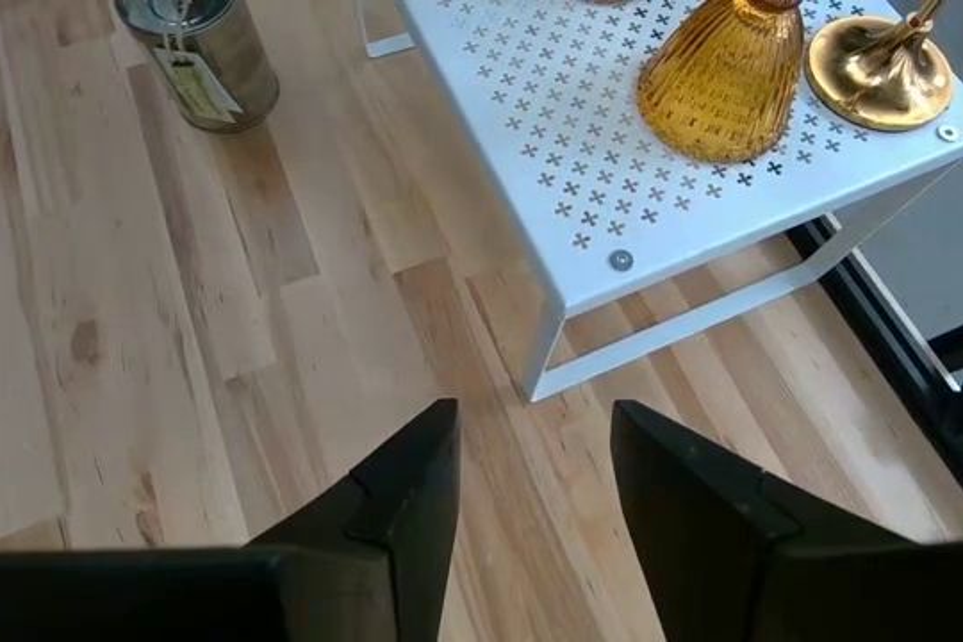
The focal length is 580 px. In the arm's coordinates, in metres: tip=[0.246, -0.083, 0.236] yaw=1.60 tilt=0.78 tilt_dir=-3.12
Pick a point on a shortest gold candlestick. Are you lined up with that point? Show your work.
Shortest gold candlestick: at (881, 79)
Spot straight below the gripper: (508, 533)
Error right in the picture ≈ 0.164 m
Error up in the picture ≈ 0.177 m
Picture right, in the arm's axes = (cos(yaw), sin(yaw)) = (cos(1.60), sin(1.60)) = (-0.029, 1.000)
Picture up, in the arm's axes = (-sin(yaw), cos(yaw)) = (-1.000, -0.029)
Move = error right * picture right + error up * picture up = 0.164 * (-0.029, 1.000) + 0.177 * (-1.000, -0.029) = (-0.182, 0.159) m
Goal = tip + move = (0.246, -0.083) + (-0.182, 0.159) = (0.064, 0.076) m
Distance to move = sqrt((-0.182)^2 + 0.159^2) = 0.242 m
Lined up (within 0.02 m)? 0.242 >= 0.02, so no
